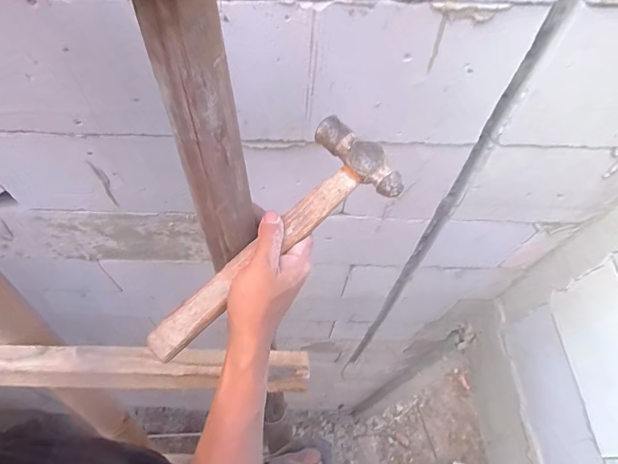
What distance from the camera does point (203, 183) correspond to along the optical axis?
33.7 centimetres

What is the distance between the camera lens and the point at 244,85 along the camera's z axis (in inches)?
19.30

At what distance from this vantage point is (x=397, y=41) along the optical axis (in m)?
0.443

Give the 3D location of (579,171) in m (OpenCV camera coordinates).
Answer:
(0.415, -0.093, 0.638)

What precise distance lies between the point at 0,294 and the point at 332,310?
850 mm

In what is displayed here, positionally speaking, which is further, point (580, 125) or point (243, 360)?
point (580, 125)

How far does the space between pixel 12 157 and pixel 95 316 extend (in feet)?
2.033

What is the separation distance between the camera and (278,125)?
0.539m

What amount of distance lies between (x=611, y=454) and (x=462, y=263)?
16.40 inches

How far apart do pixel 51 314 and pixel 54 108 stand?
736 mm

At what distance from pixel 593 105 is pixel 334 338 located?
1.058m

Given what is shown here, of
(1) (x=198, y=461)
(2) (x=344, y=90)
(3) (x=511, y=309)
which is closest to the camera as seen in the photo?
(1) (x=198, y=461)

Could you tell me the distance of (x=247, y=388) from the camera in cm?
34.6

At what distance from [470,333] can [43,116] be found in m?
1.220

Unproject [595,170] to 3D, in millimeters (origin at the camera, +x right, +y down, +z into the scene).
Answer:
(437, -93, 636)

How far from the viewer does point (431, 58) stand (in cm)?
46.1

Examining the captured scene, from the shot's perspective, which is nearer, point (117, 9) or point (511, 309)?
point (117, 9)

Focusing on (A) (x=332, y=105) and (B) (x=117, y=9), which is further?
(A) (x=332, y=105)

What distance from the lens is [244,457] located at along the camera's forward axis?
0.333m

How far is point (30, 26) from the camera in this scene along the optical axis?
411 millimetres

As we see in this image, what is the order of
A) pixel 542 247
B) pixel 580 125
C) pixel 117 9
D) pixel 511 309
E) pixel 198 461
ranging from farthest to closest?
1. pixel 511 309
2. pixel 542 247
3. pixel 580 125
4. pixel 117 9
5. pixel 198 461

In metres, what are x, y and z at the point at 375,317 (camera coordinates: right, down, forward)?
(0.202, 0.264, 1.240)

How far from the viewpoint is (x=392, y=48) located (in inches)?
17.70
